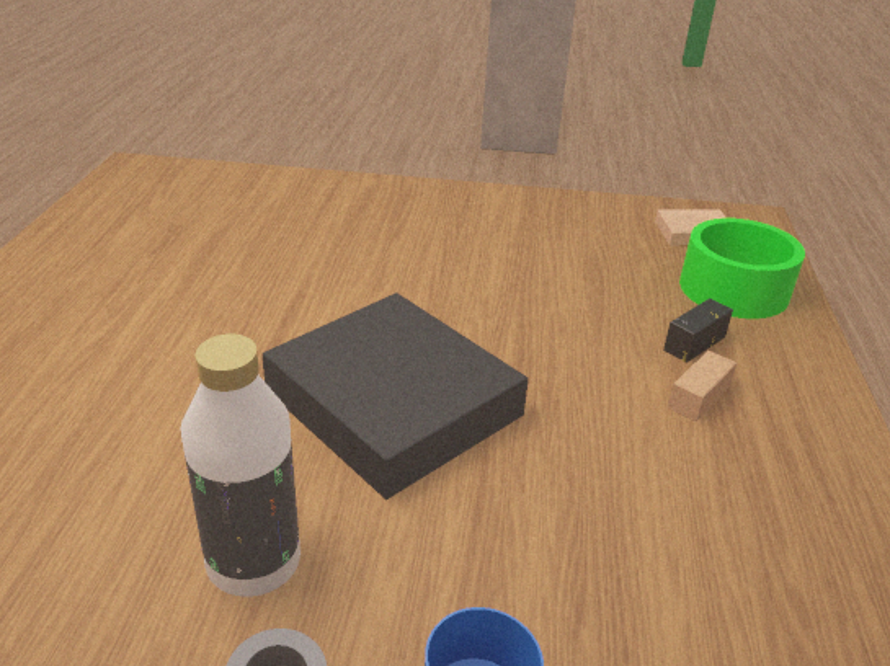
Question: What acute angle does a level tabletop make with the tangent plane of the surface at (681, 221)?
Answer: Around 0°

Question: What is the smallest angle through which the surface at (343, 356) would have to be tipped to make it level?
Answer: Around 0°

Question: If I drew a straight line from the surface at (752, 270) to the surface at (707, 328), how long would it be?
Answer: Around 74 millimetres

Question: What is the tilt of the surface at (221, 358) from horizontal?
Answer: Around 0°

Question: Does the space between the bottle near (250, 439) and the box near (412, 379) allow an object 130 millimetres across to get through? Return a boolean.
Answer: False

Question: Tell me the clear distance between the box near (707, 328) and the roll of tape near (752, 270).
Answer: Around 28 millimetres

